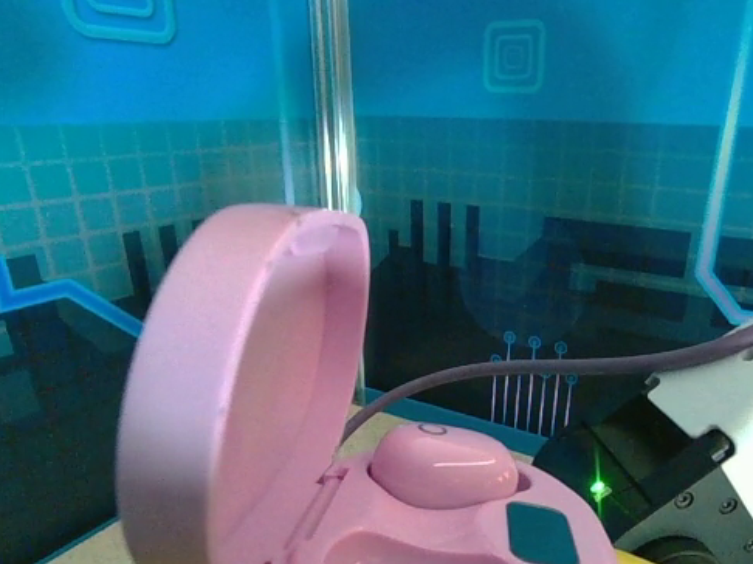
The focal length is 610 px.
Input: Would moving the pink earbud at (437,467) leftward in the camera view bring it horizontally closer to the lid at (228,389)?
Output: Yes
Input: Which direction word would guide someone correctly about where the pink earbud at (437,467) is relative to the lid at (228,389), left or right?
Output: Right
